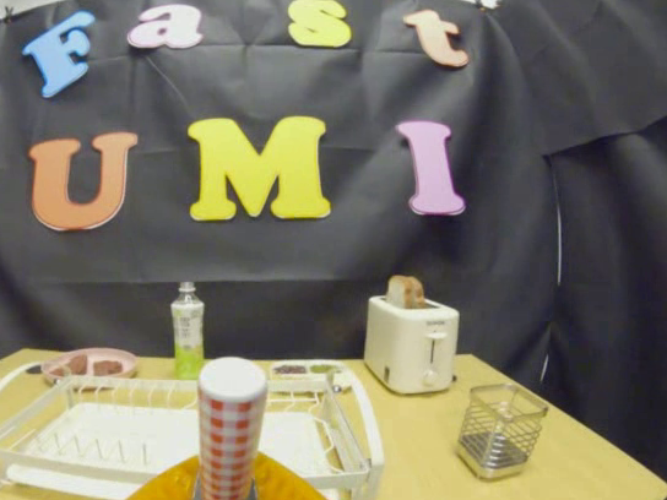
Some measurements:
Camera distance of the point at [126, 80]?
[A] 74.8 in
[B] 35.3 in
[B] 35.3 in
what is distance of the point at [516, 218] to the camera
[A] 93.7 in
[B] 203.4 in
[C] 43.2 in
[C] 43.2 in
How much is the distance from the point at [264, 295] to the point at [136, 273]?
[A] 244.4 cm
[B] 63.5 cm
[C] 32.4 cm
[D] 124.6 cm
[C] 32.4 cm
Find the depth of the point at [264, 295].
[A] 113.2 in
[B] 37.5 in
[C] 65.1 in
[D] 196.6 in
[B] 37.5 in
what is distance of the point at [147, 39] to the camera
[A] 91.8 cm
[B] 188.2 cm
[A] 91.8 cm
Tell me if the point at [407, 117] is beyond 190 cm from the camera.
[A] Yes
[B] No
[B] No
